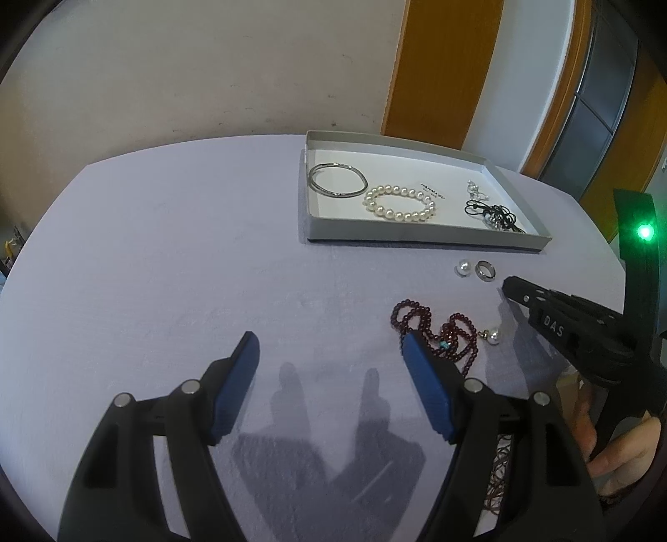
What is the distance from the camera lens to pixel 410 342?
109 mm

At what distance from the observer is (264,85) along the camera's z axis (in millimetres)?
317

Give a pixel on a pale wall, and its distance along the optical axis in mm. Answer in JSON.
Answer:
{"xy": [208, 75], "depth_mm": 282}

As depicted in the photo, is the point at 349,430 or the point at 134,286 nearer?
the point at 349,430

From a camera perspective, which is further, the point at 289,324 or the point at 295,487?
the point at 289,324

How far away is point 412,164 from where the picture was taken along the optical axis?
0.339 meters

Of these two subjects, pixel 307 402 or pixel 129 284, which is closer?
pixel 307 402

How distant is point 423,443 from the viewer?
0.411ft

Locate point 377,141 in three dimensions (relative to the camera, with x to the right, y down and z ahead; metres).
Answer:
(0.065, -0.188, 0.331)

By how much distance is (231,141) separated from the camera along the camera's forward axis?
0.340m

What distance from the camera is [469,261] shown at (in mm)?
211

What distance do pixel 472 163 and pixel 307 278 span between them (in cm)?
35.4

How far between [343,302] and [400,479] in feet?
0.423

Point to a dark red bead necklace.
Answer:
(449, 333)

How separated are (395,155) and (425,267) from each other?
0.701 ft

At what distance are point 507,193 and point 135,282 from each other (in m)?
0.478

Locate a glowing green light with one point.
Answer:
(645, 232)

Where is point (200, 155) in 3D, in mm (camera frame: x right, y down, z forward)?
(-193, -171, 309)

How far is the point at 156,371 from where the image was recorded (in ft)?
0.437

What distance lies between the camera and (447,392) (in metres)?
0.072
